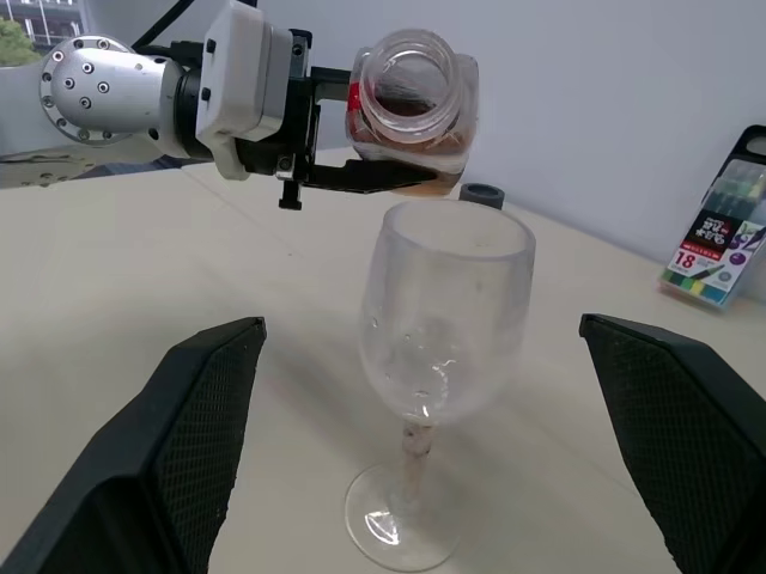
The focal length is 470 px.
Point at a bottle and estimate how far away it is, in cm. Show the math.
Position in the image: (413, 95)
Opposite edges: (405, 163), (423, 30)
Size in pixels = √((423 − 405)² + (163 − 30)²) = 134 px
True size ≈ 5.8 cm
Distance from the camera = focal length × true size / size in pixels = 470 × 5.8 / 134 = 20.3 cm
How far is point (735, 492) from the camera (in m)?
0.06
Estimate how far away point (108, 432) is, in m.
0.06
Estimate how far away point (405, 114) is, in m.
0.21
